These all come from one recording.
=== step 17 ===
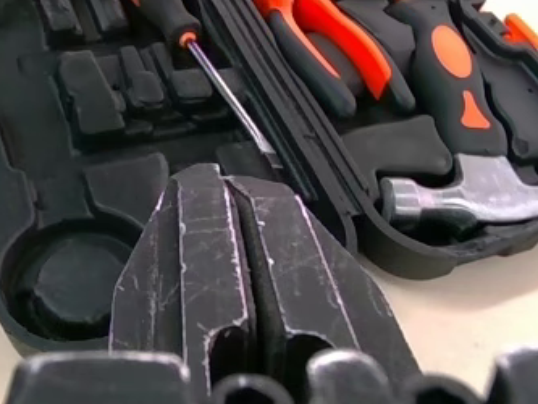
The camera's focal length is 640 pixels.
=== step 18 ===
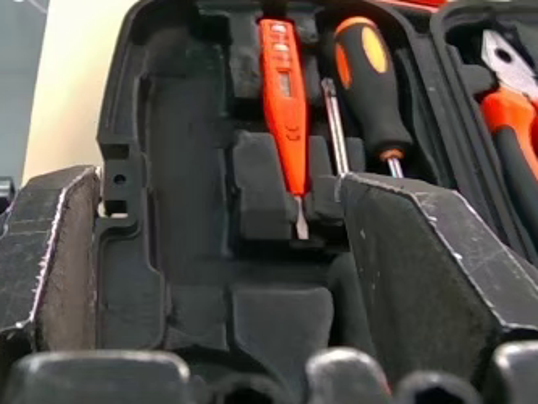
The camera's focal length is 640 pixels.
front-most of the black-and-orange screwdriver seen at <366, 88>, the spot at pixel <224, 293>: the spot at pixel <224, 293>
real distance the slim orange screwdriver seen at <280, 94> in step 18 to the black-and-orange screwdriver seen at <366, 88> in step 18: 3.9 centimeters
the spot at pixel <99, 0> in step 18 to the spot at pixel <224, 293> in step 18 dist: 20.2 centimeters
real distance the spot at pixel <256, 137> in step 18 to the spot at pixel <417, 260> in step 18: 18.7 centimeters
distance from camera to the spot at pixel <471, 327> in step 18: 6.9 centimeters
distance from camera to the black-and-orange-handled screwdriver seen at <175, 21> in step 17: 31.5 centimeters
